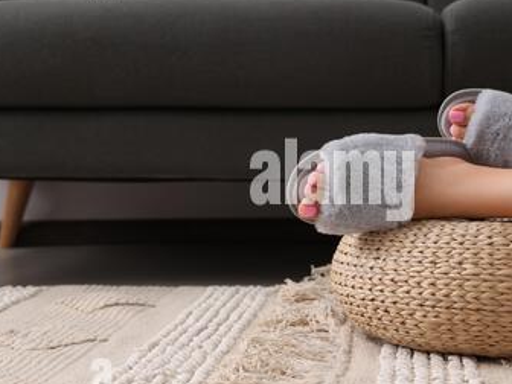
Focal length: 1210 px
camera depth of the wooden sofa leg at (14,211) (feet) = 8.3
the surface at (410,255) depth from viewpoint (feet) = 4.4
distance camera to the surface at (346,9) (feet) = 6.2
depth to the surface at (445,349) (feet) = 4.5
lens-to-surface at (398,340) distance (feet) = 4.6
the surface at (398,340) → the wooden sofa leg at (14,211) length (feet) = 4.5
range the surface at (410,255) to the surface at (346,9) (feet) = 2.1
